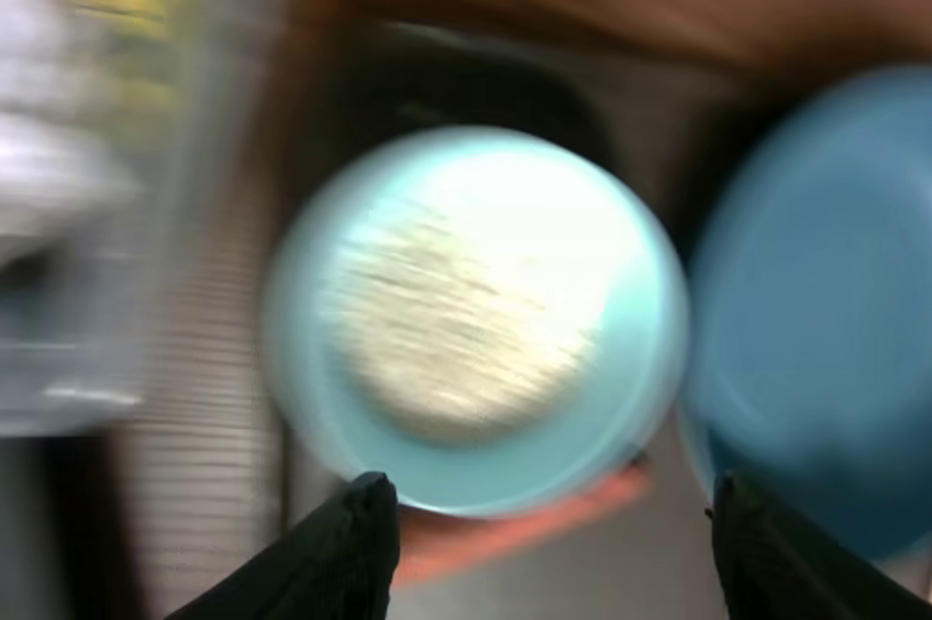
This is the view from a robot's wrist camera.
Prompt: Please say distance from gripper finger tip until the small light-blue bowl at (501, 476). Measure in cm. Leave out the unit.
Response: 11.7

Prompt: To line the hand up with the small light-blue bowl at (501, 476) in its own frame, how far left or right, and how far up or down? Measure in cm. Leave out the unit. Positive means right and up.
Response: [-1.6, -7.7]

